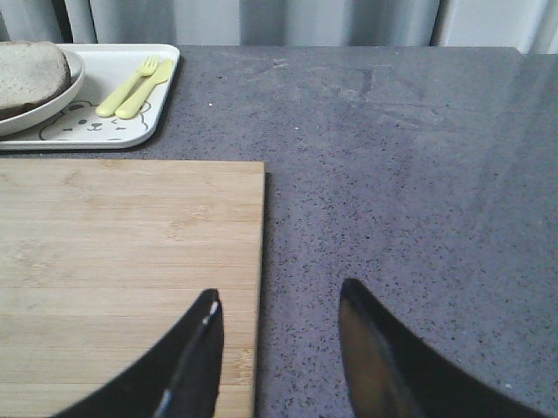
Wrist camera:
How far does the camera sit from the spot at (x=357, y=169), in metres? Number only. 0.432
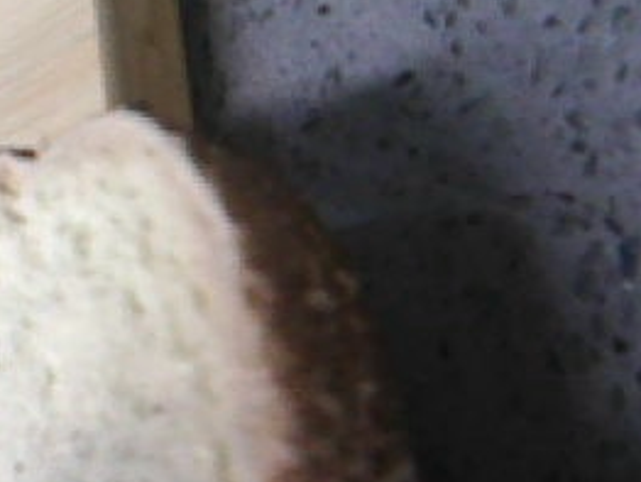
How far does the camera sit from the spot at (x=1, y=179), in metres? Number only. 0.133
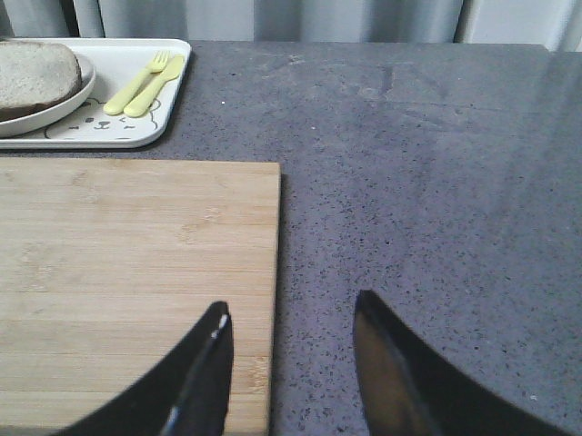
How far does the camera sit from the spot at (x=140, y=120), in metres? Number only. 0.489
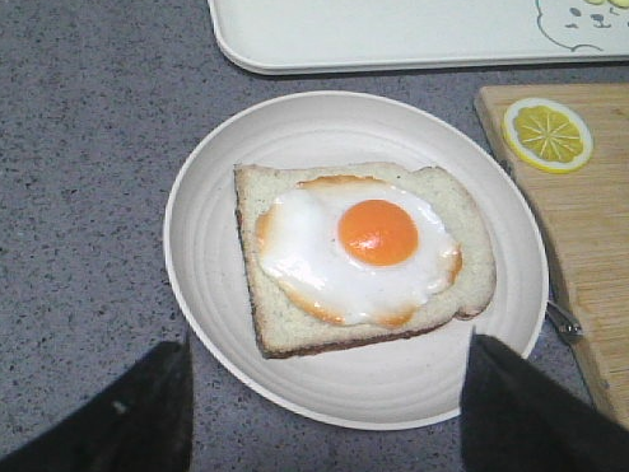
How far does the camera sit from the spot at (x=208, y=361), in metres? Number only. 0.298
